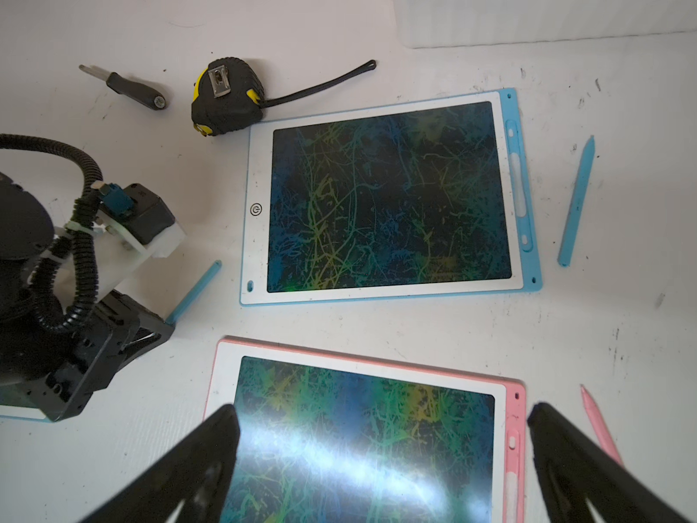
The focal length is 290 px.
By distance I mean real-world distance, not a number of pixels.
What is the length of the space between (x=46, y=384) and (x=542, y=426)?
0.967ft

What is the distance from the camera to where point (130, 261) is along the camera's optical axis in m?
0.238

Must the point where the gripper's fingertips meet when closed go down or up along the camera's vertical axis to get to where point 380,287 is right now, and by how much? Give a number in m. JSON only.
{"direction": "up", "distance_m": 0.027}

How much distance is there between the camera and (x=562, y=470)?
77 mm

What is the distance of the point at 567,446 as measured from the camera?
0.074 meters

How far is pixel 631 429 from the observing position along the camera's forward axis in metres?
0.205

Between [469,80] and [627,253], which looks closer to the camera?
[627,253]

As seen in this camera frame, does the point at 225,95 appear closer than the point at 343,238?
No

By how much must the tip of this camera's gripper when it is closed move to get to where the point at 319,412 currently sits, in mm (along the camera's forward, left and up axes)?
(168, 34, -74)

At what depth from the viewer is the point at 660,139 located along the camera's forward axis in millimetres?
236

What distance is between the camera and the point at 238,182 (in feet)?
1.082

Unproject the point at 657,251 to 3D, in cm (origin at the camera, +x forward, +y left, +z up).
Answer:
(22.1, -26.1, 0.8)

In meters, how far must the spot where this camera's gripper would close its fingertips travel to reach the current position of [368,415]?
0.174

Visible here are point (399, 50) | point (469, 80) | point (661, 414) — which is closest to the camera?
point (661, 414)

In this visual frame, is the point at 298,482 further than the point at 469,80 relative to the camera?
No

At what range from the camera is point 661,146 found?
23.4cm

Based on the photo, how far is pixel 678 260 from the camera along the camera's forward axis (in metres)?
0.216

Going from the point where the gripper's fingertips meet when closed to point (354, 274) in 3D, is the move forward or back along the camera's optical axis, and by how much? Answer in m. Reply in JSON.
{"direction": "forward", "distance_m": 0.183}

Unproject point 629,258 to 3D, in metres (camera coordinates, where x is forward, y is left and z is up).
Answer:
(0.225, -0.239, 0.002)

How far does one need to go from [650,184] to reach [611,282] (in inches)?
3.59

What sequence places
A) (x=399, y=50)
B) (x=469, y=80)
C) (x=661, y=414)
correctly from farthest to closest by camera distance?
(x=399, y=50)
(x=469, y=80)
(x=661, y=414)

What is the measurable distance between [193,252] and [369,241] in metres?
0.188

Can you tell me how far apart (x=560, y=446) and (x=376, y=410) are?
19.1 centimetres

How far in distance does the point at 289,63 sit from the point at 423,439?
0.389 meters

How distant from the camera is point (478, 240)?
0.256 metres

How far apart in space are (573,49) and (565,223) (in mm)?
171

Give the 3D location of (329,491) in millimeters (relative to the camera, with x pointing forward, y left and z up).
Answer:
(249, 14, -179)
